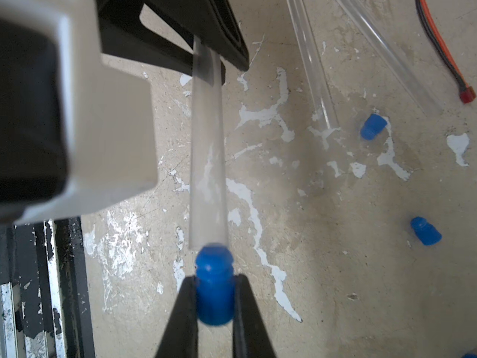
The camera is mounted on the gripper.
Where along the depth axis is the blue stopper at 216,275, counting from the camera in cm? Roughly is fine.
Approximately 8 cm.
